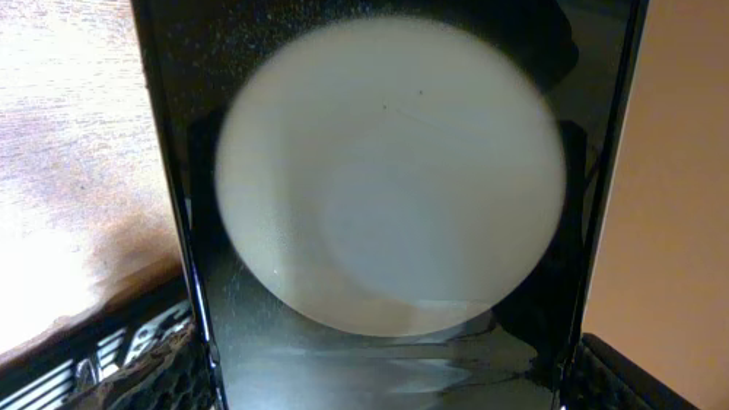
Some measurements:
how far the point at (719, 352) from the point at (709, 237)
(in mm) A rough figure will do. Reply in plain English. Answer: Best guess: 202 mm.
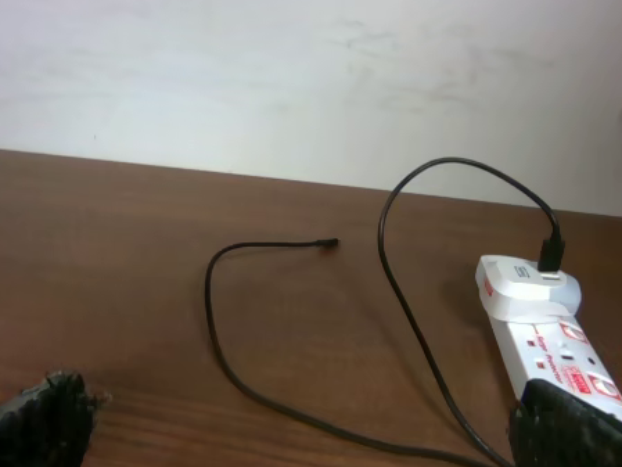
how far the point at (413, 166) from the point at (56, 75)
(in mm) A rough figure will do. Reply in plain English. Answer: Best guess: 495 mm.
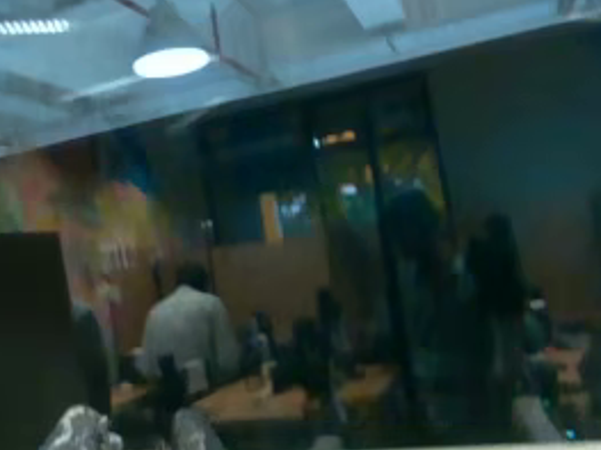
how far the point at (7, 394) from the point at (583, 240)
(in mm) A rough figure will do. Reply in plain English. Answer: Best guess: 803 mm.
